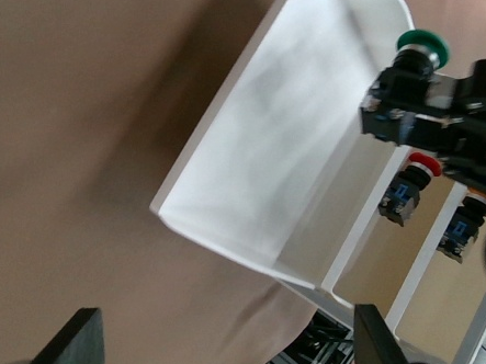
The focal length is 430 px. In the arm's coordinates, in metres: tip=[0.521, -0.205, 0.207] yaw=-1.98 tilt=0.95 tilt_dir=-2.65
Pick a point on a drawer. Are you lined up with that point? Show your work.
Drawer: at (267, 139)
Where the gripper would land, going straight down: (6, 128)
Gap right in the picture ≈ 0.183 m
Gap up in the picture ≈ -0.070 m
Picture right, in the arm's axes = (cos(yaw), sin(yaw)) = (cos(-1.98), sin(-1.98)) = (-0.398, -0.917)
Picture up, in the arm's axes = (-sin(yaw), cos(yaw)) = (0.917, -0.398)
Move = gap right × picture right + gap up × picture up = 0.183 × (-0.398, -0.917) + (-0.070) × (0.917, -0.398) = (-0.137, -0.140) m
Target = tip + move = (0.521, -0.205) + (-0.137, -0.140) = (0.384, -0.345) m
Distance to move = √((-0.137)² + (-0.140)²) = 0.196 m
Lined up (within 0.02 m)? 0.196 ≥ 0.02, so no
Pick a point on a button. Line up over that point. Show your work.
Button: at (414, 68)
Where the gripper would land, going straight down: (6, 128)
Gap right in the picture ≈ 0.232 m
Gap up in the picture ≈ 0.012 m
Picture right, in the arm's axes = (cos(yaw), sin(yaw)) = (cos(-1.98), sin(-1.98)) = (-0.398, -0.917)
Picture up, in the arm's axes = (-sin(yaw), cos(yaw)) = (0.917, -0.398)
Move = gap right × picture right + gap up × picture up = 0.232 × (-0.398, -0.917) + 0.012 × (0.917, -0.398) = (-0.081, -0.218) m
Target = tip + move = (0.521, -0.205) + (-0.081, -0.218) = (0.440, -0.423) m
Distance to move = √((-0.081)² + (-0.218)²) = 0.233 m
Lined up before moving (within 0.02 m)? 0.233 ≥ 0.02, so no
